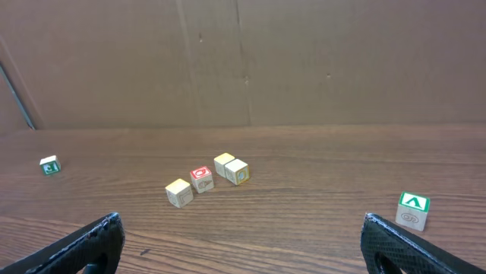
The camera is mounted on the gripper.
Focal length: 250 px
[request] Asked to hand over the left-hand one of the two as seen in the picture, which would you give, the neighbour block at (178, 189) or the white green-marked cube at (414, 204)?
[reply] The neighbour block.
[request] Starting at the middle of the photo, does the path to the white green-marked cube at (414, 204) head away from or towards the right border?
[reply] Towards.
